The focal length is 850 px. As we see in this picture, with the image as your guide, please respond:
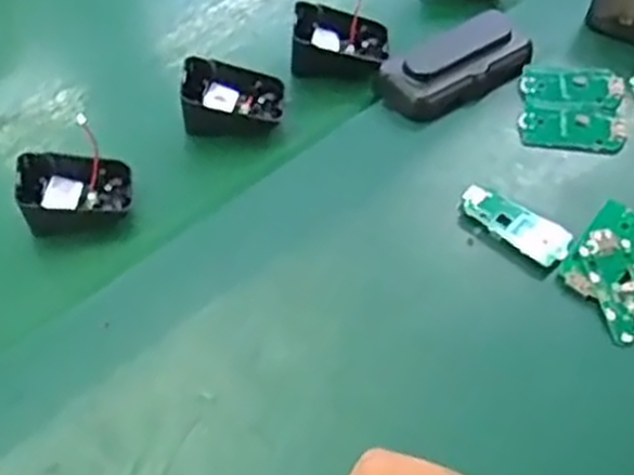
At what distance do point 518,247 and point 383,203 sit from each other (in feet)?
0.273

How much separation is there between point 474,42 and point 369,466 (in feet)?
1.184

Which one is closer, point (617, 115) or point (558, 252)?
point (558, 252)

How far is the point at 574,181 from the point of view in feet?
1.798

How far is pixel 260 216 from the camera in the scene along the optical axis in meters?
0.527

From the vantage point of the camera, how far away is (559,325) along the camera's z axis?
48.8 centimetres

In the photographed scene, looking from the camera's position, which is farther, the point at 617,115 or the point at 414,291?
the point at 617,115

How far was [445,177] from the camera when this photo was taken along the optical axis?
54.8 centimetres

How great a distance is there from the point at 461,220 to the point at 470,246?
0.058ft

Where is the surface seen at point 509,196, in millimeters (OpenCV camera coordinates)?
(117, -26, 540)

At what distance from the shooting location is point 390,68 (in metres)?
0.569

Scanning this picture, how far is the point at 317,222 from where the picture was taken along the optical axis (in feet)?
1.732

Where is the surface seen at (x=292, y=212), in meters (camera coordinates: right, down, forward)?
(-0.016, -0.016, 0.530)

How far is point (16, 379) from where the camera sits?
0.447 metres

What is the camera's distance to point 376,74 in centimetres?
57.9

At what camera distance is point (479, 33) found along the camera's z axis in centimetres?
57.8

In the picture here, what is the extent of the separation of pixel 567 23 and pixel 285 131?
267 millimetres

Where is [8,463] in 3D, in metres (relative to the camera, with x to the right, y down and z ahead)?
(-0.155, 0.114, 0.420)

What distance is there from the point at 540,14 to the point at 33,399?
48.1 cm

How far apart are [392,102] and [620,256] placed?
0.567 ft
